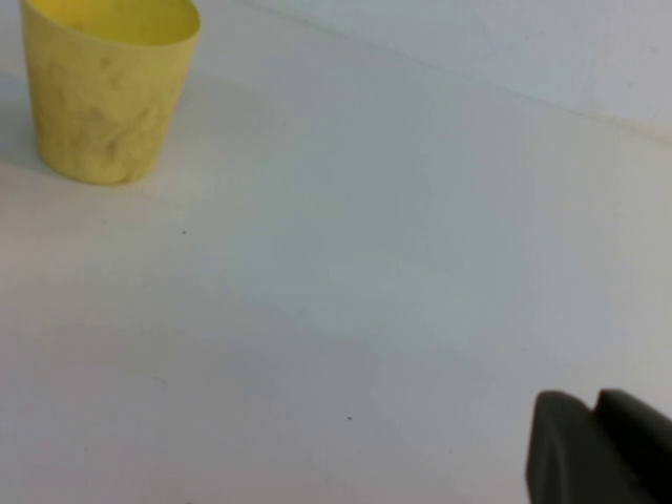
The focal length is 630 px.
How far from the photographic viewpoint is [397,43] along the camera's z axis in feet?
1.778

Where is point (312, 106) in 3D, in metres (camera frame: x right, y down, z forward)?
(-0.015, -0.110, 0.439)

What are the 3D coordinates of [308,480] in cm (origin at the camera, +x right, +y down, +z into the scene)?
(-1.0, 8.3, 24.8)

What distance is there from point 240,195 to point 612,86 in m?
0.387

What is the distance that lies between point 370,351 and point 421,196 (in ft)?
0.464

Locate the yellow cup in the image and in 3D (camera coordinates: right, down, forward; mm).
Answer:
(104, 85), at (-96, -76, 269)

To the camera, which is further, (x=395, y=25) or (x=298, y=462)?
(x=395, y=25)

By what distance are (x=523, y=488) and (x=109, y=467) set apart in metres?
0.170

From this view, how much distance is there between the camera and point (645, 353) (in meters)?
0.374

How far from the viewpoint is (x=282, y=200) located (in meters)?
0.359

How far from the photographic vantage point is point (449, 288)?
0.356 m

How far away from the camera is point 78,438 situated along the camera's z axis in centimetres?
22.9

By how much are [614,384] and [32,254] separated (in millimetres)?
297

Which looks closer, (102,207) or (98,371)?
(98,371)

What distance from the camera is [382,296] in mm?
333

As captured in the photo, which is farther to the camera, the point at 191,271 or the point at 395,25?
the point at 395,25

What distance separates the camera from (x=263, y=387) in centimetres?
26.9

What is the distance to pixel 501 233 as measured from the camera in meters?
0.410
